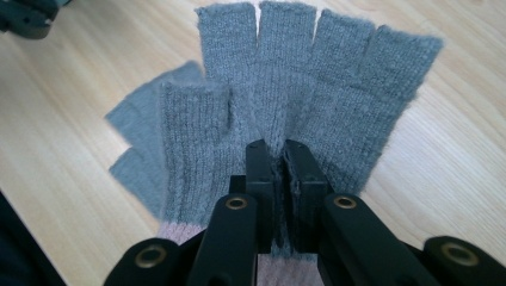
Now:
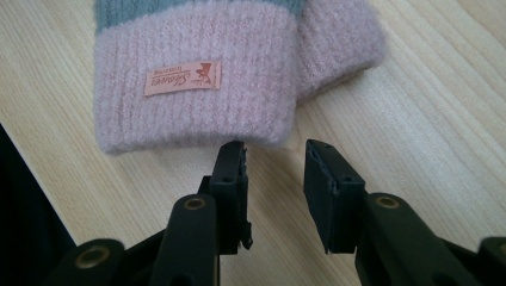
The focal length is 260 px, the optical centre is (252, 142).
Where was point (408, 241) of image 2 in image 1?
on the gripper
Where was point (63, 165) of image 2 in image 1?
out of view
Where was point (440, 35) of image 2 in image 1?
hidden
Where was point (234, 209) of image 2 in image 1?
on the gripper
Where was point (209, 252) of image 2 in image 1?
on the gripper
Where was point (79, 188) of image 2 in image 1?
out of view
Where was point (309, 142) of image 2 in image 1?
on the gripper
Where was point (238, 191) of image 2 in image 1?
on the gripper
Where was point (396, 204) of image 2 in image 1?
on the gripper
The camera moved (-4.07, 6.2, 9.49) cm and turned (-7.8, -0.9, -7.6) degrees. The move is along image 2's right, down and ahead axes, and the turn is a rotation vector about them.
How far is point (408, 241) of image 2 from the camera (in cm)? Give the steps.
Match in image 1: it moves with the camera, so can't triangulate
Depth ≈ 5.5 cm
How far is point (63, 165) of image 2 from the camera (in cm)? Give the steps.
Match in image 1: out of view, so can't triangulate
Depth ≈ 13.2 cm
